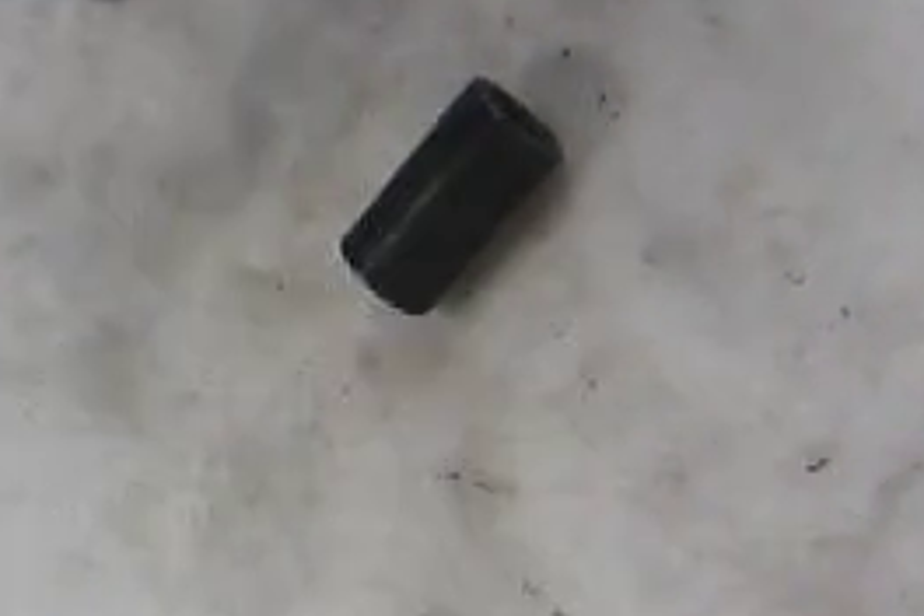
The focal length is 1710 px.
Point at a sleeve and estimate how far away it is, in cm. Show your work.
Pixel: (456, 197)
Edge pixels: (375, 292), (527, 108)
Size in pixels = √((527 - 375)² + (292 - 108)²) = 239 px
True size ≈ 3.6 cm
Distance = focal length · true size / size in pixels = 1710 · 3.6 / 239 = 25.8 cm
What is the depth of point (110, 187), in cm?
31.0
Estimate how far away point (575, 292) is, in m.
0.26
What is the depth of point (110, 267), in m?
0.31
